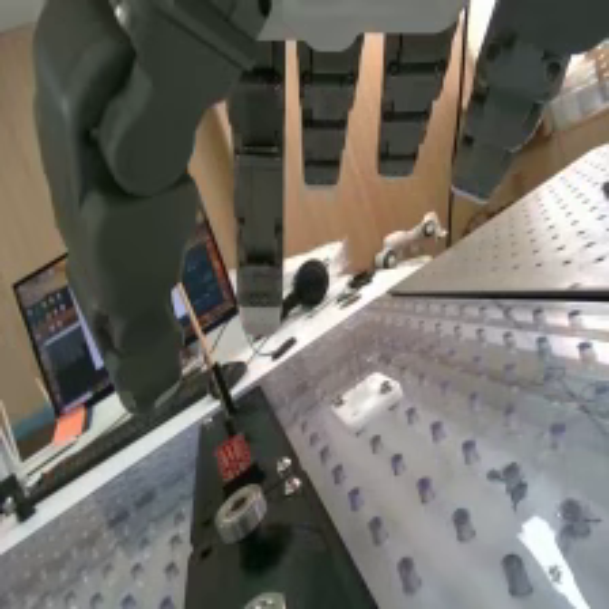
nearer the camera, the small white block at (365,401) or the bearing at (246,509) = the bearing
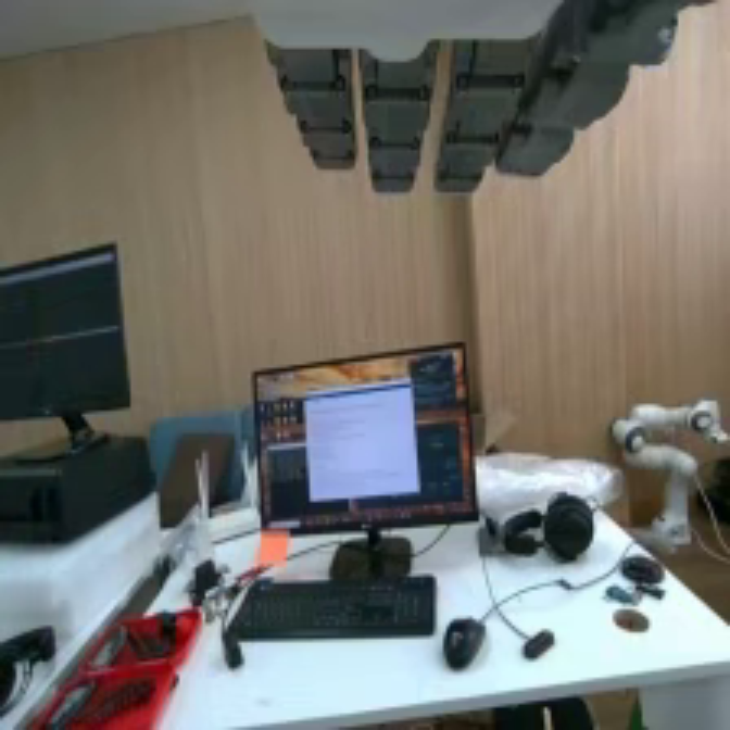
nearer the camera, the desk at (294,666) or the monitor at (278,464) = the desk
